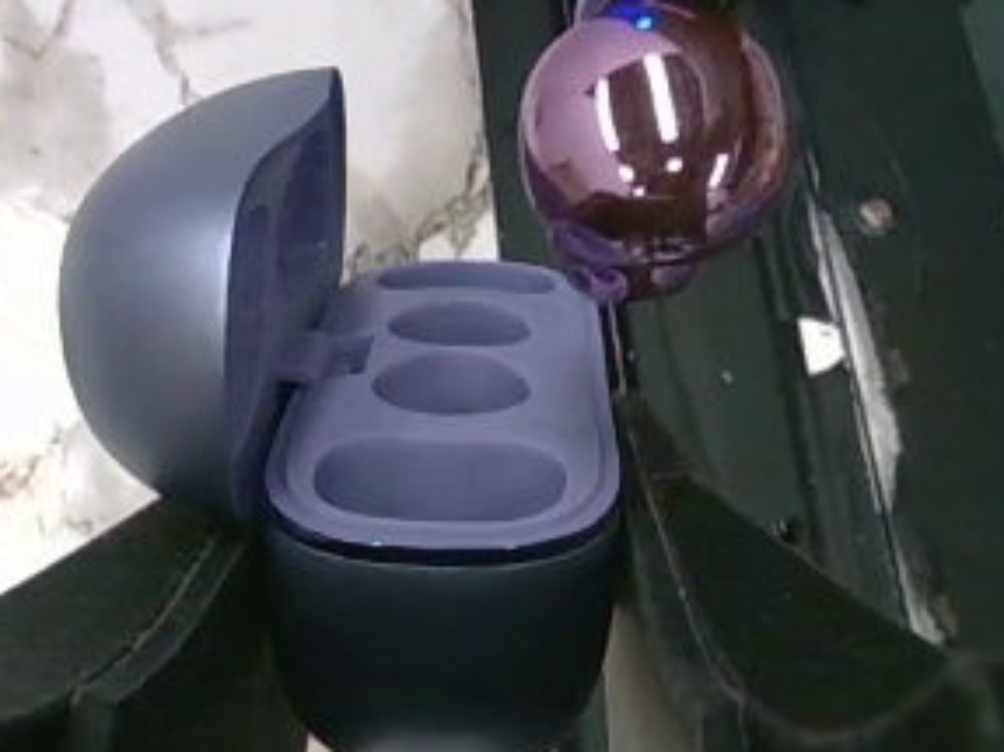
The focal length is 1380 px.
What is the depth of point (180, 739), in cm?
7.9
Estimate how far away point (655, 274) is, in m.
0.090
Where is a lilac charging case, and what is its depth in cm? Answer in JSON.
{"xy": [407, 421], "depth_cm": 10.8}
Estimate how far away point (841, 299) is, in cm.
37.8
